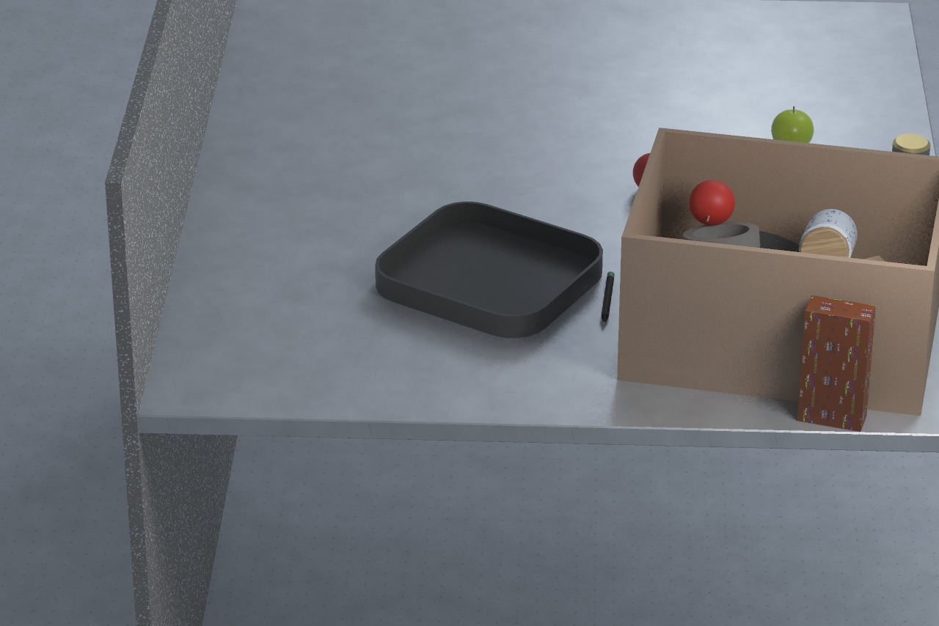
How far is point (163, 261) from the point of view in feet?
13.93

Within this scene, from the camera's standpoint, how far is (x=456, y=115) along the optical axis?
4.72m

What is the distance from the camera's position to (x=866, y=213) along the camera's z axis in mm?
4222

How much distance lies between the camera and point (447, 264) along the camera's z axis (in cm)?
434.6

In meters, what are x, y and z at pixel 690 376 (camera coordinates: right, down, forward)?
(0.290, 0.083, 4.073)

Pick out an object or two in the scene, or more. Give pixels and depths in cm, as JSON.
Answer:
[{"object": "tray", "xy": [489, 269], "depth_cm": 433.5}, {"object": "jar", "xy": [830, 234], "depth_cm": 401.7}]

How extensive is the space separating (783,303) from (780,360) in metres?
0.09

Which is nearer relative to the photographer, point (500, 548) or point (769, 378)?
point (769, 378)

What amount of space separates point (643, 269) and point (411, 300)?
391 millimetres

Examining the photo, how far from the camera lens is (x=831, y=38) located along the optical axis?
4945 millimetres

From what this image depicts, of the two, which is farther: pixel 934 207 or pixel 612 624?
pixel 612 624

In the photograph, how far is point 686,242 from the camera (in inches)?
156.42

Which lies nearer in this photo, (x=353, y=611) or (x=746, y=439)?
(x=746, y=439)

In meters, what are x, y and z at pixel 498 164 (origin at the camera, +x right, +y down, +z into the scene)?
(0.043, -0.220, 4.595)

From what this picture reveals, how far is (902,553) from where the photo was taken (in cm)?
494.0

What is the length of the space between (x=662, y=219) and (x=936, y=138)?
1934 millimetres

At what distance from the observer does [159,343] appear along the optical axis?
417.6cm

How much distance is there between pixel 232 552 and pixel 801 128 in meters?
1.14
